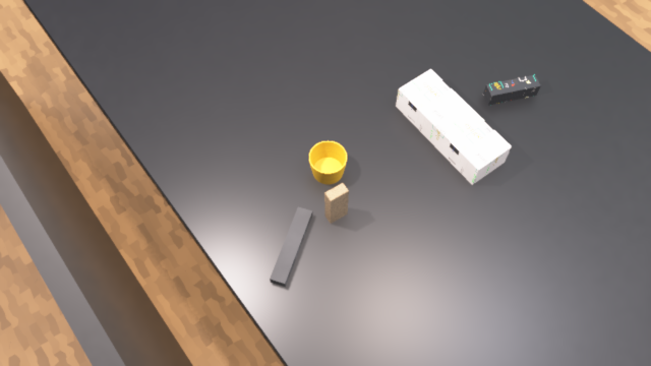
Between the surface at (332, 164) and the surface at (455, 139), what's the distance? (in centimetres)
17.7 cm
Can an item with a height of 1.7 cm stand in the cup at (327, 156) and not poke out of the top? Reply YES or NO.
YES
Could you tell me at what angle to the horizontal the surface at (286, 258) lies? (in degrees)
0°
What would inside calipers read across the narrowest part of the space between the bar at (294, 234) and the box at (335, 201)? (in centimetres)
1.7 cm
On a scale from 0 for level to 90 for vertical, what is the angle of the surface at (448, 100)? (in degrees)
0°
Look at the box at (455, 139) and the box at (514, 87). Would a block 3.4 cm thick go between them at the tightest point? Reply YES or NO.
YES
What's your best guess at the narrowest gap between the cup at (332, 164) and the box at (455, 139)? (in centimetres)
12.5 cm
